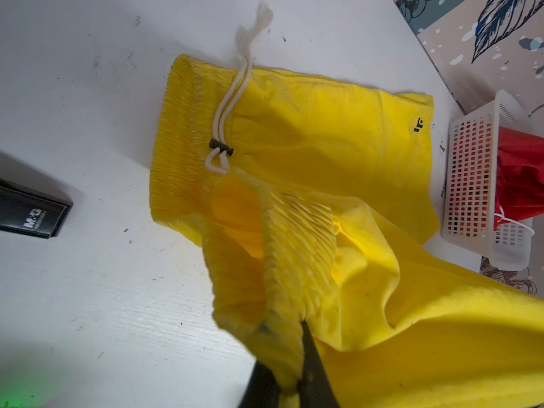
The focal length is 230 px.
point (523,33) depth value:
431 millimeters
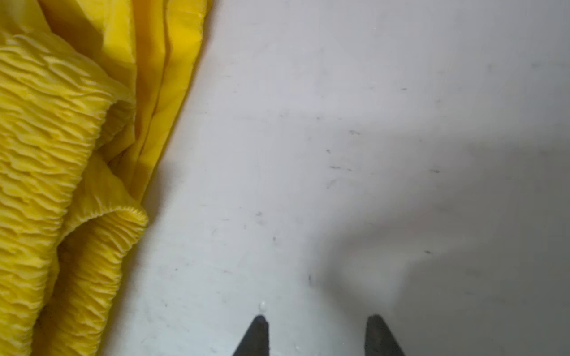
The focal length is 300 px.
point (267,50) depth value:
141 millimeters
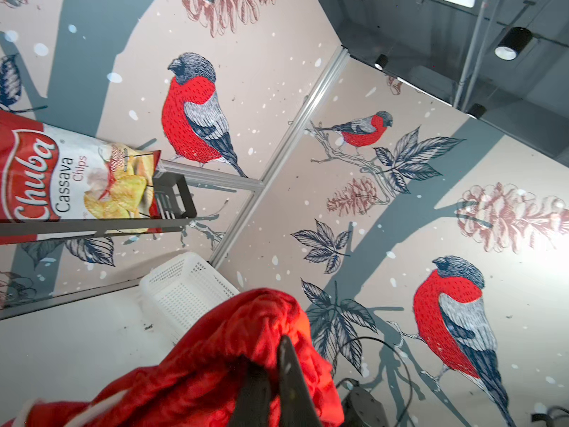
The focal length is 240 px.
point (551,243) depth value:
578 millimeters
